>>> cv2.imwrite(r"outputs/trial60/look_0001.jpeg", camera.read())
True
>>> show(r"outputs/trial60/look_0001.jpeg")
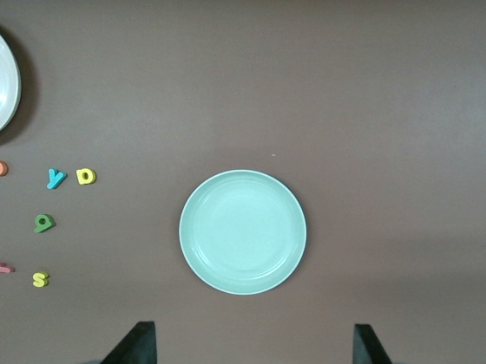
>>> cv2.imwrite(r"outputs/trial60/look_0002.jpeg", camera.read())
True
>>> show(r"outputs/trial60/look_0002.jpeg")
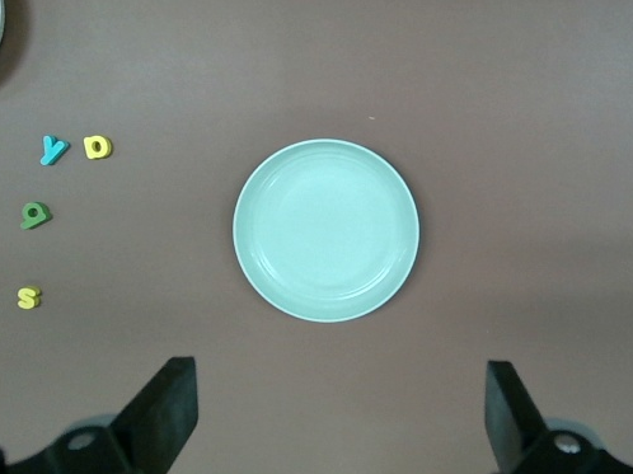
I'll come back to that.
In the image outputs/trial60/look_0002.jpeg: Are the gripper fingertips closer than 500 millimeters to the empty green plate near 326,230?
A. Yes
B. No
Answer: A
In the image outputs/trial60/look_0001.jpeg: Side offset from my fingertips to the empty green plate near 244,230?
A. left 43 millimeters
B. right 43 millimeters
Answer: A
